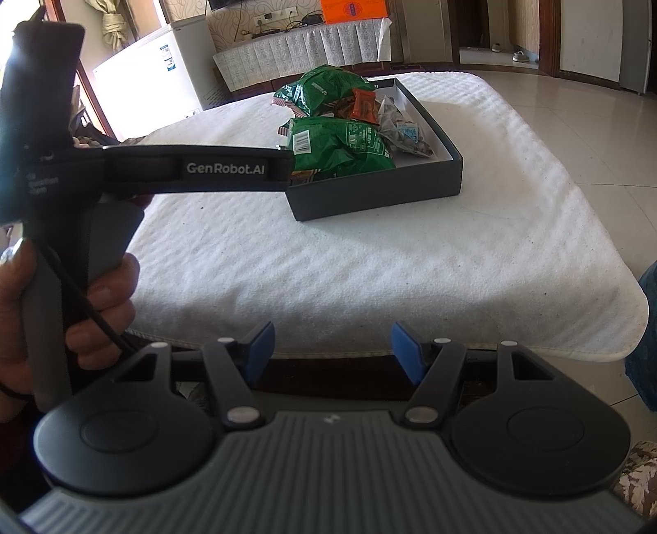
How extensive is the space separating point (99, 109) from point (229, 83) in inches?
46.27

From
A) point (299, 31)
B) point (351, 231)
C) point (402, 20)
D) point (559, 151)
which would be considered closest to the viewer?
point (351, 231)

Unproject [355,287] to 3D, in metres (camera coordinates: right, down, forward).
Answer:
(0.017, 0.027, 0.225)

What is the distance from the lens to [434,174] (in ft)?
0.830

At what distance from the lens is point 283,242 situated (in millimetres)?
278

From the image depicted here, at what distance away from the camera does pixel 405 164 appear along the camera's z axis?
32.2cm

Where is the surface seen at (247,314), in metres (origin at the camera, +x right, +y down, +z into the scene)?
(-0.067, 0.050, 0.230)

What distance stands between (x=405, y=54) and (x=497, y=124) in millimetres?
2067

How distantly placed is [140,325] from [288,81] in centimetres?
201.7

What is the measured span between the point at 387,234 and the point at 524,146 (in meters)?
0.229

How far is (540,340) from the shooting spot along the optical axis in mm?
169

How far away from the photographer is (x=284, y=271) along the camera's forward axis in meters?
0.252

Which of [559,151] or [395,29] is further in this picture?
[395,29]

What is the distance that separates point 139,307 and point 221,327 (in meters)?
0.111

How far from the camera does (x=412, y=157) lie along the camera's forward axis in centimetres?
32.6

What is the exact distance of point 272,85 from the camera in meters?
1.870

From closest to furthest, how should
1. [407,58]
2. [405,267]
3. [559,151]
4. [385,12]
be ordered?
[405,267] → [559,151] → [385,12] → [407,58]

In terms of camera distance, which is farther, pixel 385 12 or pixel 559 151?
pixel 385 12

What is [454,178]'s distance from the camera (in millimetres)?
257

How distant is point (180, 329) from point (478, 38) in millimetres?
3854

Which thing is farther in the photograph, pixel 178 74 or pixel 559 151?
pixel 178 74

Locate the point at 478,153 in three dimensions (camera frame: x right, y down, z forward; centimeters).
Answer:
(17.0, -11.4, 31.5)

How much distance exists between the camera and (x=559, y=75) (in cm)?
175.4
